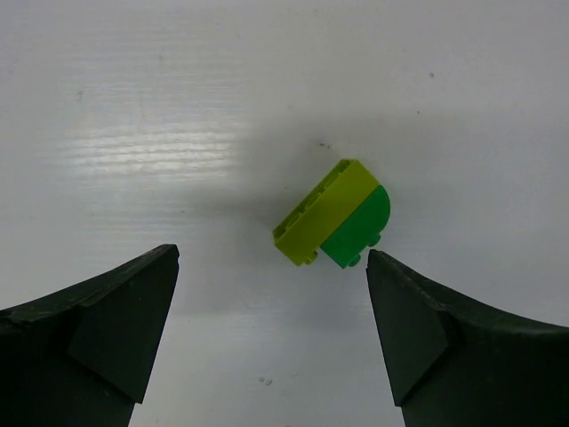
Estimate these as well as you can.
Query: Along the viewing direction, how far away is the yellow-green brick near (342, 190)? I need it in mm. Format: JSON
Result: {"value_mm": 187}
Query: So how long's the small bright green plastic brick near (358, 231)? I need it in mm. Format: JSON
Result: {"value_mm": 44}
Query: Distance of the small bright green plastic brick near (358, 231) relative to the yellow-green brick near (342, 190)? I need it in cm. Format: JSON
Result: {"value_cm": 2.4}
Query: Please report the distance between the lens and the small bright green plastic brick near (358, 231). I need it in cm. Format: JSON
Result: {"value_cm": 19.1}
